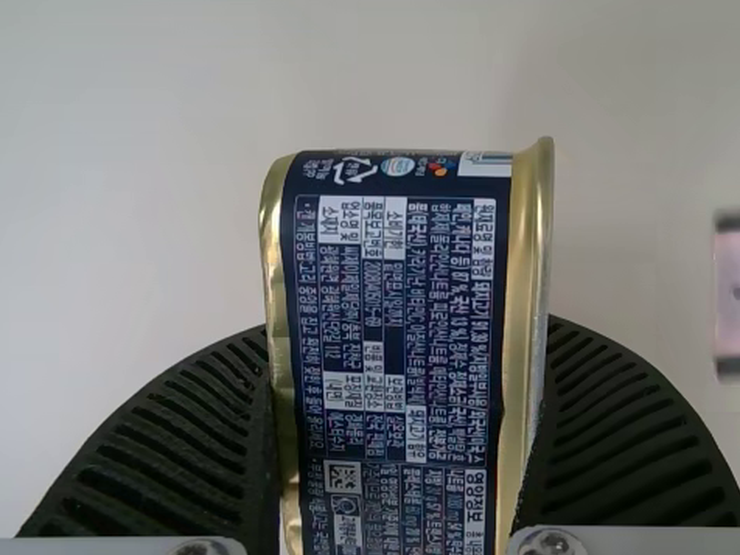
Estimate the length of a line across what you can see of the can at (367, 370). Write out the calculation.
Real span ≈ 4.6 cm
Endpoints: (269, 370), (543, 370)
Span in the image = 543 − 269 = 274 px
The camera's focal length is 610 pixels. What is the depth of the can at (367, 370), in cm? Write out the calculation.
Depth = focal length × real span ÷ span in the image = 610 × 4.6 ÷ 274 = 10.2 cm
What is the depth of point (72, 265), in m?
0.224
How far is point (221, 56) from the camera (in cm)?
21.2
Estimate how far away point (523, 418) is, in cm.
10.0
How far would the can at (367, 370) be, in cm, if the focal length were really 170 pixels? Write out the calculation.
Depth = focal length × real span ÷ span in the image = 170 × 4.6 ÷ 274 = 2.9 cm
